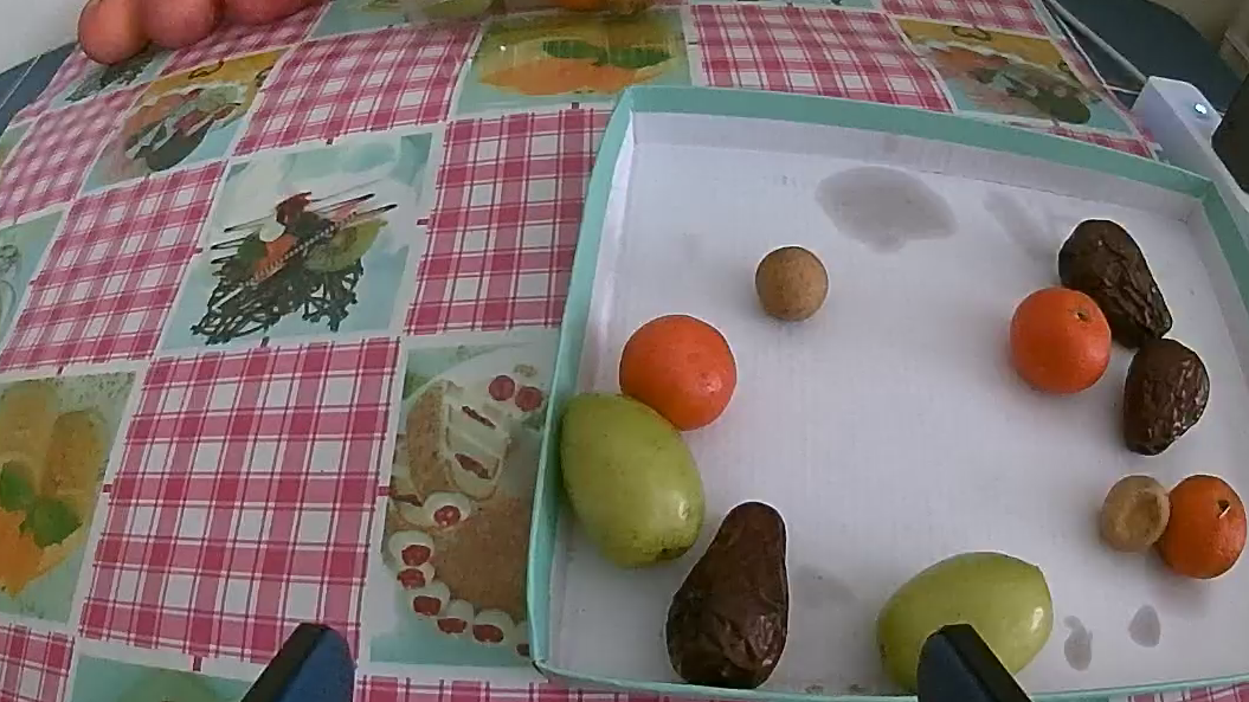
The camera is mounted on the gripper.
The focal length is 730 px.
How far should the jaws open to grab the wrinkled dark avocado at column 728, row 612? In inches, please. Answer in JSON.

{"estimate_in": 1.2}

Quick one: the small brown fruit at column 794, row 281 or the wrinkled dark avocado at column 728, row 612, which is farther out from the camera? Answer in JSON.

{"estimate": "small brown fruit"}

